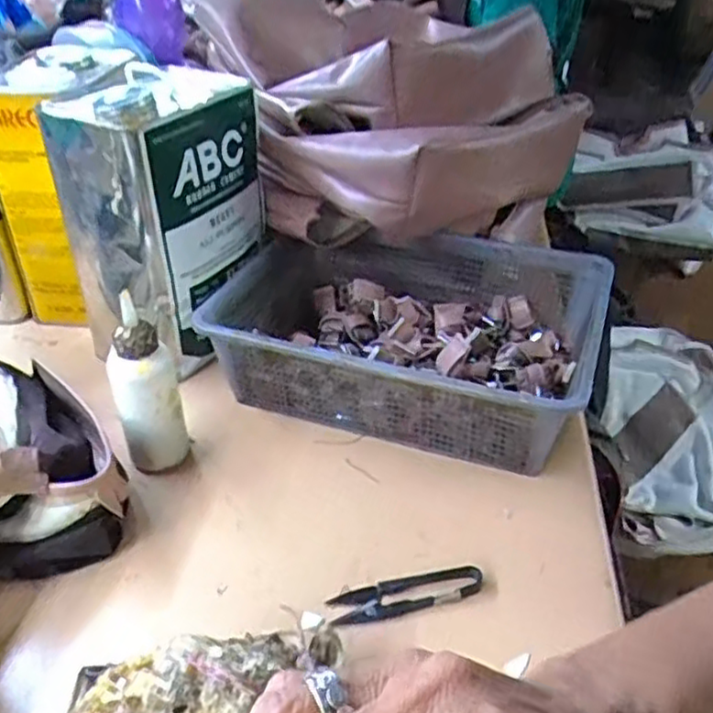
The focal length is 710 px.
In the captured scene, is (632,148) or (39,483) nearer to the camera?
(39,483)

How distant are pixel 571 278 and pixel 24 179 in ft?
1.634

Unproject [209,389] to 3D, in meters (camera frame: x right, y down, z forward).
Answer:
(-0.129, 0.029, 0.620)

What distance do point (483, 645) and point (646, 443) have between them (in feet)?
2.635

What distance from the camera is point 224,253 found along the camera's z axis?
2.043 ft

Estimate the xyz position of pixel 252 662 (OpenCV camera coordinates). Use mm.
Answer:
(-50, 147, 339)

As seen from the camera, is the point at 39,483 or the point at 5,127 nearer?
the point at 39,483

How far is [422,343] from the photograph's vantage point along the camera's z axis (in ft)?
1.882

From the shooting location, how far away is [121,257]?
57.0cm

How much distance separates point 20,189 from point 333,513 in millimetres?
409

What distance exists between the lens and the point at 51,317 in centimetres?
70.8

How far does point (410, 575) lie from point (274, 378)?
0.198 meters

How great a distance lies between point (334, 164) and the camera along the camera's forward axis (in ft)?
2.015

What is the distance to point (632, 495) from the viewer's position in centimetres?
103.2

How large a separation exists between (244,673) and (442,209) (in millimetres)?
485

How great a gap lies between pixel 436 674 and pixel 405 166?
46.2cm

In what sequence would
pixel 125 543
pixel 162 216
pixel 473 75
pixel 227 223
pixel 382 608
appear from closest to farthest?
pixel 382 608
pixel 125 543
pixel 162 216
pixel 227 223
pixel 473 75

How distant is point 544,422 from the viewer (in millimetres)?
485

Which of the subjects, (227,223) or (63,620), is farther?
(227,223)

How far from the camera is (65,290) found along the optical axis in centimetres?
69.2

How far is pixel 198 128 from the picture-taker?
55.7 cm

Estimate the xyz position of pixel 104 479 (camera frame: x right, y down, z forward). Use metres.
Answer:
(-0.162, 0.080, 0.456)

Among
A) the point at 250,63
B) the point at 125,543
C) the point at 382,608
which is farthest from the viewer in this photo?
the point at 250,63
